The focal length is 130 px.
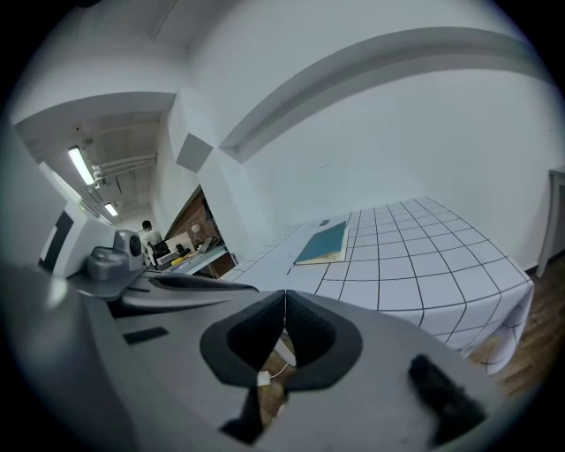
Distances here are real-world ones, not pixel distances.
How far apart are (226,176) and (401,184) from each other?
1028 millimetres

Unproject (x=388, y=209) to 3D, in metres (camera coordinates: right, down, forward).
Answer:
(0.467, -0.066, 0.499)

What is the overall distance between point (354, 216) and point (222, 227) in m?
0.999

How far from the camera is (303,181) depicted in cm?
76.7

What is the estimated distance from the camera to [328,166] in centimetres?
65.9

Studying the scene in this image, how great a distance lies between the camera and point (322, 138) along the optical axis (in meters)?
0.616

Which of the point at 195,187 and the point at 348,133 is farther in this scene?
the point at 195,187

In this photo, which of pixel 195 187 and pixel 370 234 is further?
pixel 195 187

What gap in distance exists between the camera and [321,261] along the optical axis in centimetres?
33.8

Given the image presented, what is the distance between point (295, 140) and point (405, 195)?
0.653 metres

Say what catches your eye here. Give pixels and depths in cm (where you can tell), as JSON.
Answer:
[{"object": "notebook", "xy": [323, 243], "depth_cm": 40.0}, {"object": "person", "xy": [149, 235]}]

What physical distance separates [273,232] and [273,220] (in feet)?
0.349

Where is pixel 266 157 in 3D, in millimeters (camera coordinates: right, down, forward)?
(-115, -451, 837)

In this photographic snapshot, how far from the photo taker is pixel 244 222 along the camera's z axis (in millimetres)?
909

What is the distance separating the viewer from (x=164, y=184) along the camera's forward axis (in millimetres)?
1957

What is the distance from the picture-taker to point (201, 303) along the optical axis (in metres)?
0.066

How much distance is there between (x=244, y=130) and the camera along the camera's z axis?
30.03 inches
